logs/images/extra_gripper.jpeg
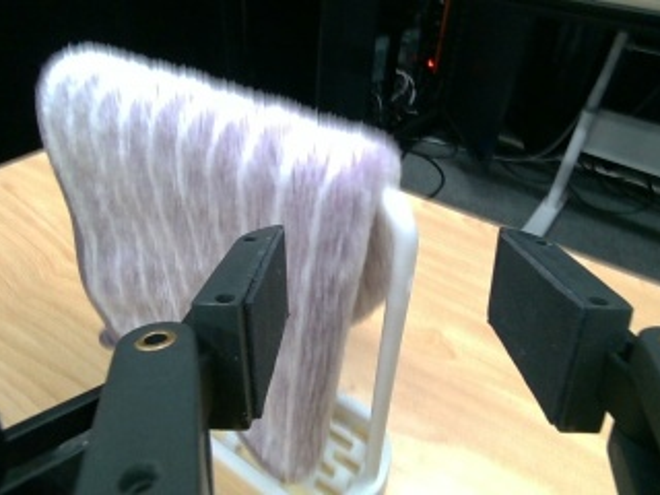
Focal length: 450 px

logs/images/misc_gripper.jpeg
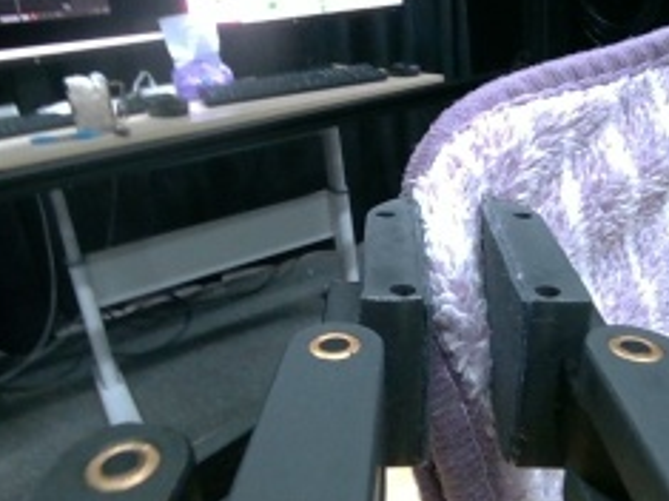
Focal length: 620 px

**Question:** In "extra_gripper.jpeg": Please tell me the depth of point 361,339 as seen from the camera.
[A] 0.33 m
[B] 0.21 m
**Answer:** [A]

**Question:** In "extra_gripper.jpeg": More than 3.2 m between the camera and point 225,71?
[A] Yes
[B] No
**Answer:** [B]

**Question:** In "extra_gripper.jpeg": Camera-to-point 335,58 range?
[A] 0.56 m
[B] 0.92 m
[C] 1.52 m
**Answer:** [C]

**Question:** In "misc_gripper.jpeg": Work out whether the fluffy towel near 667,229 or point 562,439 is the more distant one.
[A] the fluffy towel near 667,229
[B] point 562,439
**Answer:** [A]

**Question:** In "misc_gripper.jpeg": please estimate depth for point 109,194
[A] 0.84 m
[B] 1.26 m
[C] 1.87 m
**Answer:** [C]

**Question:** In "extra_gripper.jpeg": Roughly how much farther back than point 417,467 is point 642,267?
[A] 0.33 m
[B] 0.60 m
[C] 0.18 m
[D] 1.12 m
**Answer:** [D]

